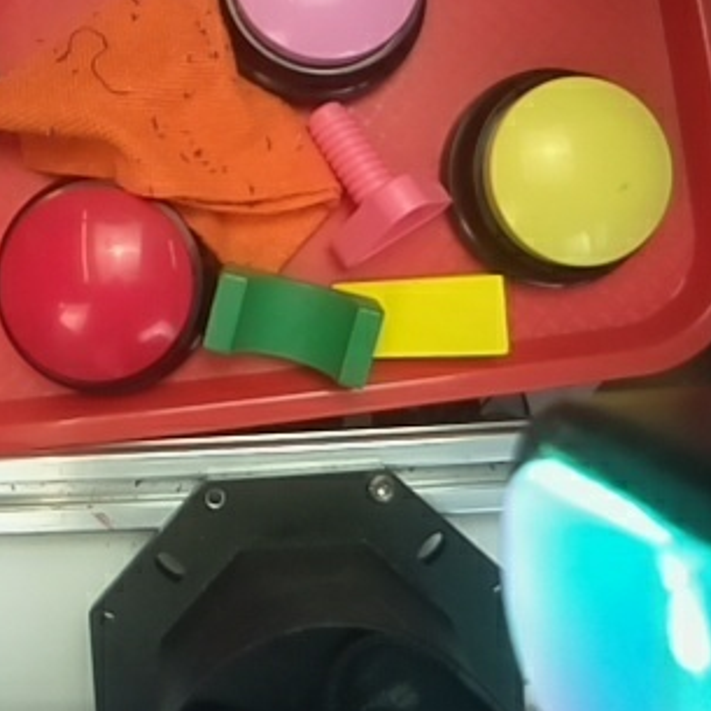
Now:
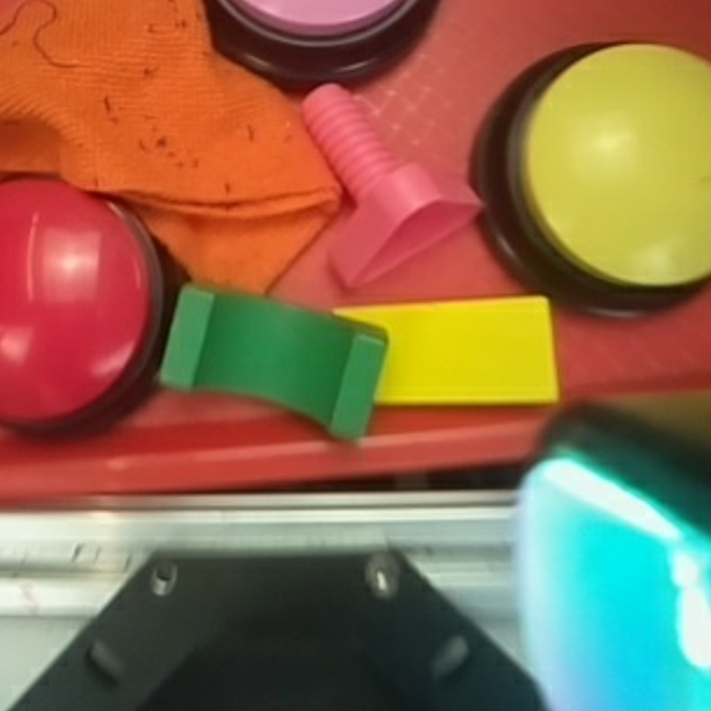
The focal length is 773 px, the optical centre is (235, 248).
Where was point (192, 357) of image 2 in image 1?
[230, 328]
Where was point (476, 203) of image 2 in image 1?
[448, 200]
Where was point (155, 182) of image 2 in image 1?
[196, 188]
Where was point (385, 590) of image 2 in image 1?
[383, 499]
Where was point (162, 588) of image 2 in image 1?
[213, 506]
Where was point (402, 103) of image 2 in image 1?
[387, 115]
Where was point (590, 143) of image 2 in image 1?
[537, 154]
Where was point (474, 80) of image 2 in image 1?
[444, 96]
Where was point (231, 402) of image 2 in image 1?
[255, 361]
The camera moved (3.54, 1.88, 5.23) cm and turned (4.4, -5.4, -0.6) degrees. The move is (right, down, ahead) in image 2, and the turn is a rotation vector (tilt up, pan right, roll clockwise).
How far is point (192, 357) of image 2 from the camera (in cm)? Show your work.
In image 1: (230, 328)
Lens distortion: small
With the camera's turn undone = (230, 328) rotated by (-4.4, 5.4, 0.6) degrees = (302, 389)
Shift in x = 302 - 192 = 110 px
Pixels from centre = 302 - 235 = 67 px
Depth = (focal length · move right - pixels from centre · move ahead) / shift = (773 · 3.54 - 67 · 5.23) / 110 = (2736.42 - 350.41) / 110 = 2386.01 / 110 = 21.7 cm
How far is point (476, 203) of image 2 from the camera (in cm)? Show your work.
In image 1: (448, 200)
Lens distortion: small
With the camera's turn undone = (448, 200) rotated by (-4.4, 5.4, 0.6) degrees = (528, 262)
Shift in y = 262 - 203 = 59 px
Pixels from centre = 262 - 248 = 14 px
Depth = (focal length · move down - pixels from centre · move ahead) / shift = (773 · 1.88 - 14 · 5.23) / 59 = (1453.24 - 73.22) / 59 = 1380.02 / 59 = 23.4 cm
